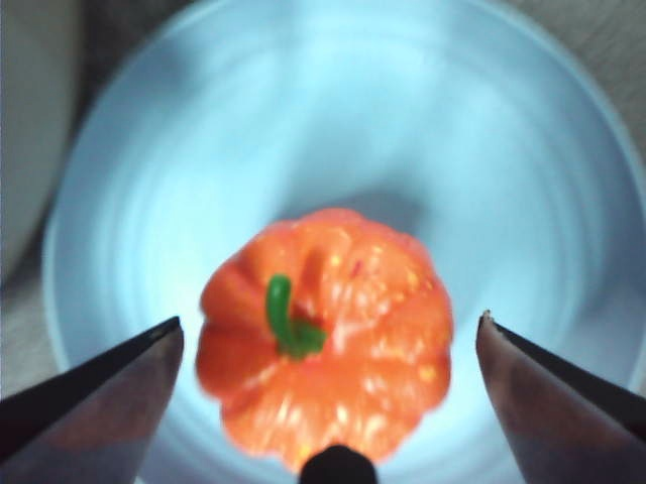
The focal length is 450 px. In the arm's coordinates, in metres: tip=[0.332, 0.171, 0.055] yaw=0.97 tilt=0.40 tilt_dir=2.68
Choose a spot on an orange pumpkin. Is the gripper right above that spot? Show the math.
Orange pumpkin: at (339, 360)
Going straight down, the gripper lands at: (330, 328)
Gap right in the picture ≈ 0.003 m
Gap up in the picture ≈ -0.006 m
Picture right, in the arm's axes = (cos(yaw), sin(yaw)) = (cos(0.97), sin(0.97)) = (0.565, 0.825)
Picture up, in the arm's axes = (-sin(yaw), cos(yaw)) = (-0.825, 0.565)
Move = gap right × picture right + gap up × picture up = 0.003 × (0.565, 0.825) + (-0.006) × (-0.825, 0.565) = (0.007, -0.001) m
New position = tip + move = (0.332, 0.171) + (0.007, -0.001) = (0.339, 0.170) m
Distance to move = √(0.007² + (-0.001)²) = 0.007 m
Lined up (within 0.02 m)? 0.007 < 0.02, so yes
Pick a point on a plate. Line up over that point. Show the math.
Plate: at (434, 116)
Going straight down, the gripper lands at: (330, 328)
Gap right in the picture ≈ 0.036 m
Gap up in the picture ≈ 0.072 m
Picture right, in the arm's axes = (cos(yaw), sin(yaw)) = (cos(0.97), sin(0.97)) = (0.565, 0.825)
Picture up, in the arm's axes = (-sin(yaw), cos(yaw)) = (-0.825, 0.565)
Move = gap right × picture right + gap up × picture up = 0.036 × (0.565, 0.825) + 0.072 × (-0.825, 0.565) = (-0.039, 0.070) m
New position = tip + move = (0.332, 0.171) + (-0.039, 0.070) = (0.293, 0.241) m
Distance to move = √((-0.039)² + 0.070²) = 0.080 m
Lined up before moving (within 0.02 m)? 0.080 ≥ 0.02, so no
